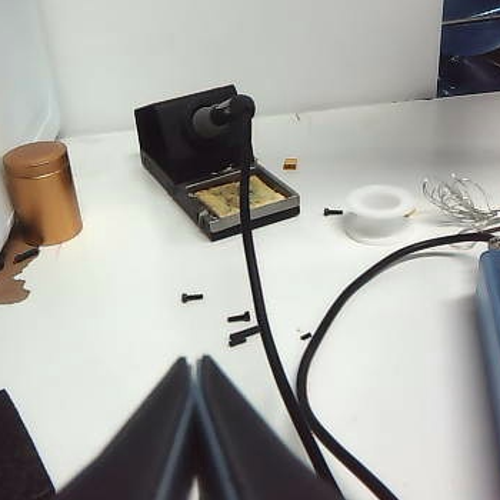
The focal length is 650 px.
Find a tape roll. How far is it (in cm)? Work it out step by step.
Location: (376, 219)
Endpoints: (345, 214), (410, 214)
Span in pixels = 410 − 345 = 65 px
Real span ≈ 4.2 cm
Depth = focal length × real span ÷ span in pixels = 650 × 4.2 ÷ 65 = 42.0 cm
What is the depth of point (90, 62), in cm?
64.9
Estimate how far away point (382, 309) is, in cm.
35.8
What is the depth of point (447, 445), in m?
0.281
